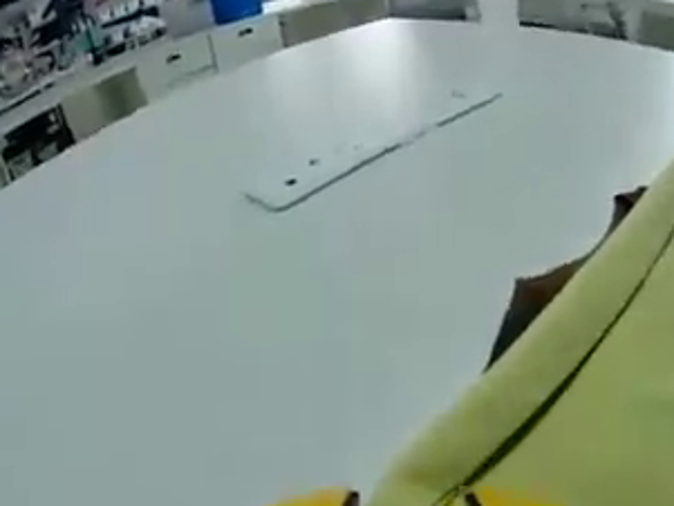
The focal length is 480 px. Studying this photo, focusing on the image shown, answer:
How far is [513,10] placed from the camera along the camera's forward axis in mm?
3970

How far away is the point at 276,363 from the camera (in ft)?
0.736

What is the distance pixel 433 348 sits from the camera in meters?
0.211

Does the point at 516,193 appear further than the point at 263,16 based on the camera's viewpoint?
No

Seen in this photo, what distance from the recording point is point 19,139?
11.785 ft

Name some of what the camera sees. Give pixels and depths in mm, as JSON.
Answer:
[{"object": "round white table", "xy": [97, 330], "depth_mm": 281}]

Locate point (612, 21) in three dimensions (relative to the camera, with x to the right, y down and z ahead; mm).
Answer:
(1775, -1635, 2530)

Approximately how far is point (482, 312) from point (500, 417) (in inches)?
3.00

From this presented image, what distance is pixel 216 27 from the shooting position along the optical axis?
2.167m

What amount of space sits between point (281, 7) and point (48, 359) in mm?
2665

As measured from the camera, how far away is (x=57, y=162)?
691mm

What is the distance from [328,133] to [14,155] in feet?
14.381

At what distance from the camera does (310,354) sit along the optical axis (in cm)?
22.4

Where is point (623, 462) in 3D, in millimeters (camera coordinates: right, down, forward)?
(102, 75, 136)

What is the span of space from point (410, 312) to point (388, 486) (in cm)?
10.4

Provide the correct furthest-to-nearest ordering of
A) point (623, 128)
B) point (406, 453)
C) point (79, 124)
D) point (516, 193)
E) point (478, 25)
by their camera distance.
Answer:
point (79, 124) > point (478, 25) > point (623, 128) > point (516, 193) > point (406, 453)

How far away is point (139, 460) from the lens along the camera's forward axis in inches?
7.56

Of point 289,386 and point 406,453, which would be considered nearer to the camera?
point 406,453
